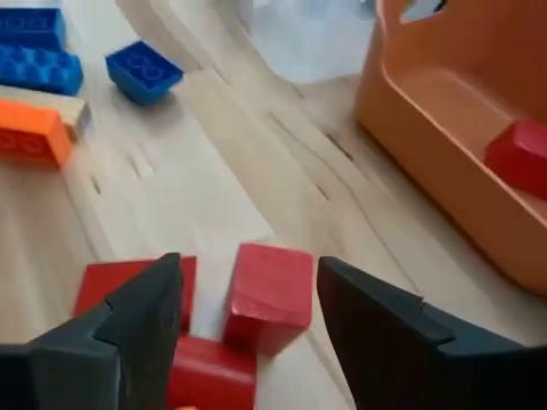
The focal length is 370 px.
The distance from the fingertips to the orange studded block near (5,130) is 18.0 cm.
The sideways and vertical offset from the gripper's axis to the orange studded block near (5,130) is 13.4 cm to the left and 2.4 cm up.
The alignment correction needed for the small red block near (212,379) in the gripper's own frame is 1.4 cm to the left and 6.5 cm down.
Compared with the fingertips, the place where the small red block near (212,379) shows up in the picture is lower.
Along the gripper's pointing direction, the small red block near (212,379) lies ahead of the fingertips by 2.2 cm.
